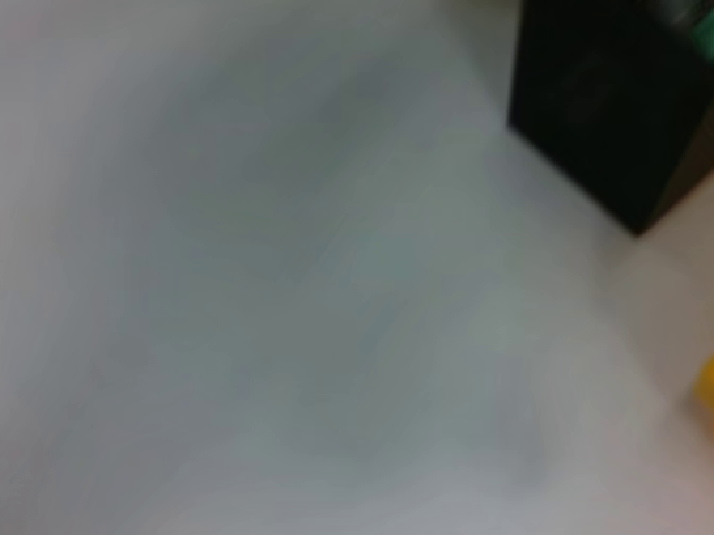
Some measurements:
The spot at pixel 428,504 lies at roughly 28.0 cm from the camera.
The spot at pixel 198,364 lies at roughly 31.0 cm from the camera.
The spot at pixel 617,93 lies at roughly 24.7 cm from the camera.
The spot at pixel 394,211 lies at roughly 32.2 cm from the camera.
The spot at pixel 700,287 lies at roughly 29.4 cm from the camera.
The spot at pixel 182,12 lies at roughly 37.0 cm from the camera.
